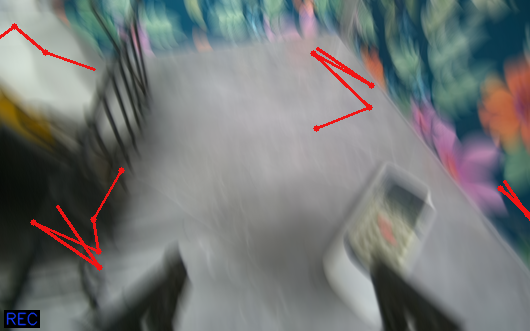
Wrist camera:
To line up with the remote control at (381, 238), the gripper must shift right.
